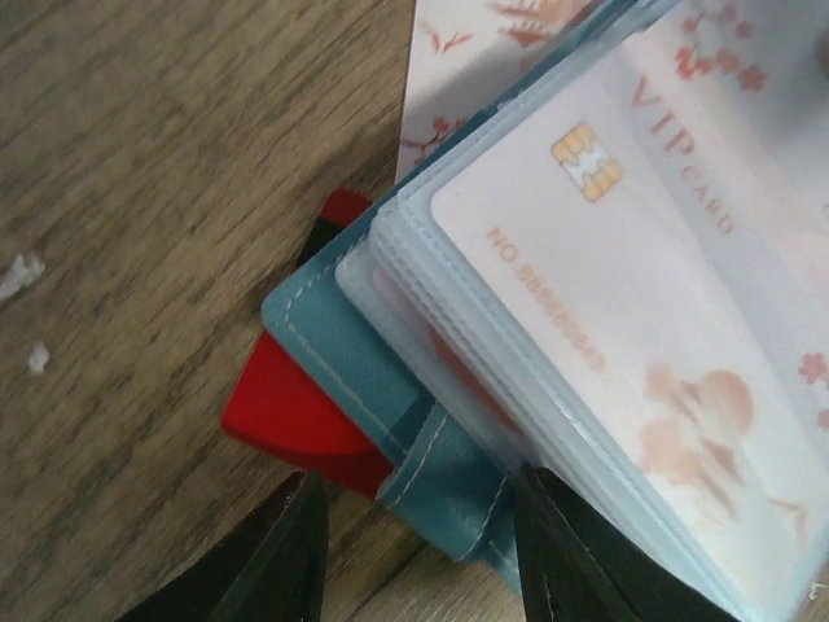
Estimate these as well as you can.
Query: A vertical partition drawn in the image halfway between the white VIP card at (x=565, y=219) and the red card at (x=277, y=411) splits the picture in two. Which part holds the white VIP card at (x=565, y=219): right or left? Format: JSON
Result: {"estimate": "right"}
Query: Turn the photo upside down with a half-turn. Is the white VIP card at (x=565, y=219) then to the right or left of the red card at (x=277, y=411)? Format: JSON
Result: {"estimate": "left"}
